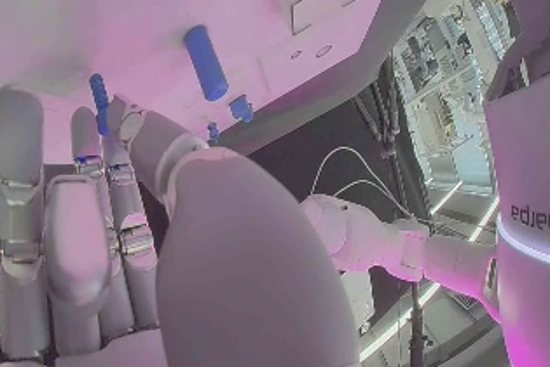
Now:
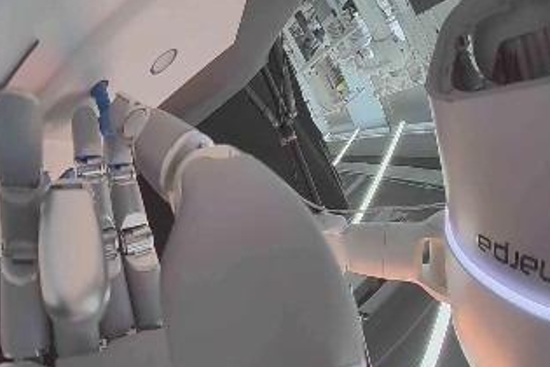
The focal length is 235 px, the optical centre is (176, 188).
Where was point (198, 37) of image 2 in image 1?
[339, 42]
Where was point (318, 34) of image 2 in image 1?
[431, 65]
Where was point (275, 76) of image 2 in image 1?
[382, 92]
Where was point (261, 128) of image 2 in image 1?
[365, 139]
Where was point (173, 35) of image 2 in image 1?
[329, 38]
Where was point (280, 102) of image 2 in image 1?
[384, 117]
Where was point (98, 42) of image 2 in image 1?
[306, 31]
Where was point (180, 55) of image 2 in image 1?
[327, 50]
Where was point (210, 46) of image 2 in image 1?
[343, 50]
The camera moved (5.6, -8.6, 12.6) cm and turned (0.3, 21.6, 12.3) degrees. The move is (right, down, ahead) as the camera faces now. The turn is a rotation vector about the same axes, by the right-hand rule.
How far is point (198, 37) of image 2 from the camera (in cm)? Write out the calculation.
Match in image 1: (339, 42)
Lens distortion: too large to triangulate
Estimated depth ≈ 17.2 cm
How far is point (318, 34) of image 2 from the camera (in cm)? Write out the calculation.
Match in image 1: (431, 65)
Lens distortion: too large to triangulate
Estimated depth ≈ 264.6 cm
